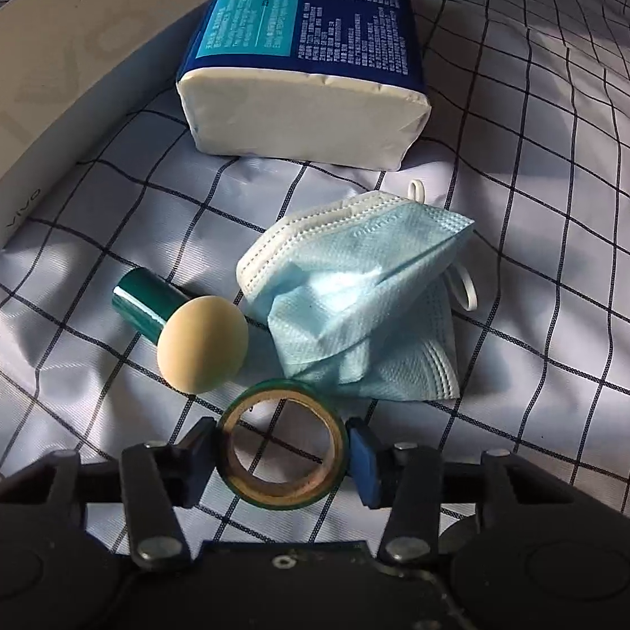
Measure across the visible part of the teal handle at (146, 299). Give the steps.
Actual size ≈ 2.1 cm
Opposite edges: (130, 323), (161, 279)
Size in the image = √((161 − 130)² + (323 − 279)²) = 54 px
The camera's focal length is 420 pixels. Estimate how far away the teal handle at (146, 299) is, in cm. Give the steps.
Depth = focal length × actual size ÷ size in the image = 420 × 2.1 ÷ 54 = 16.3 cm
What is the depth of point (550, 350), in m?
0.166
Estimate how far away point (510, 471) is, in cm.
8.4
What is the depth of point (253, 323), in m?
0.170
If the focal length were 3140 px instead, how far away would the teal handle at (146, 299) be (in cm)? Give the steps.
Depth = focal length × actual size ÷ size in the image = 3140 × 2.1 ÷ 54 = 122.1 cm
